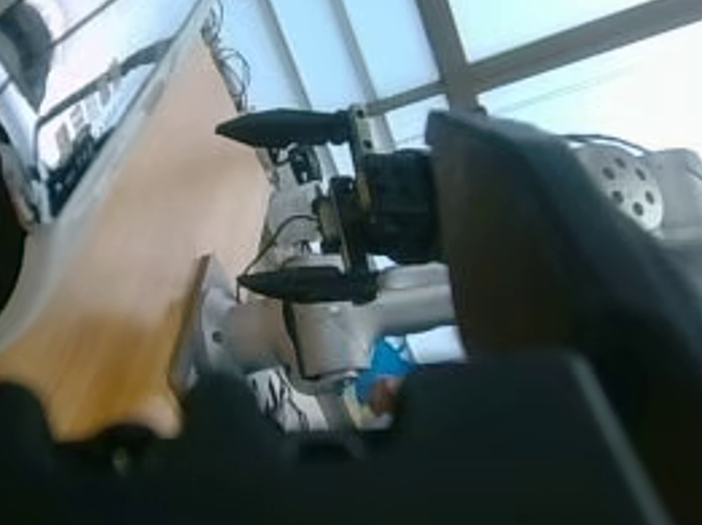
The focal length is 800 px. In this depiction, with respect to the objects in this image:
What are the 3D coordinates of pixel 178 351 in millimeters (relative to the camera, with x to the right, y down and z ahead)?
(-141, 74, 652)

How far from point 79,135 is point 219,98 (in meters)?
0.885

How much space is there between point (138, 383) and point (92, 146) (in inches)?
18.61

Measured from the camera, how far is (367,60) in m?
2.584

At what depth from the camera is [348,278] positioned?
0.472 m

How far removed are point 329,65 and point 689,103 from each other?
3.632 ft

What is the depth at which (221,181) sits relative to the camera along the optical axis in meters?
0.929

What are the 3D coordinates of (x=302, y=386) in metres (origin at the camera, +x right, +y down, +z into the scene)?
(-0.042, 0.107, 0.703)

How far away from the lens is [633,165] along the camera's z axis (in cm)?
58.6

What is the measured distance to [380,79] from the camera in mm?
2618

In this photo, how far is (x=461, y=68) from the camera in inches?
102.83

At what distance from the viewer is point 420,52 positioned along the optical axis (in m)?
2.581

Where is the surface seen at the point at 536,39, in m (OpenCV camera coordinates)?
(0.559, -0.688, 2.575)

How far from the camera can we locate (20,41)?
0.421 feet

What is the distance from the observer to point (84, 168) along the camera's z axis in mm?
148
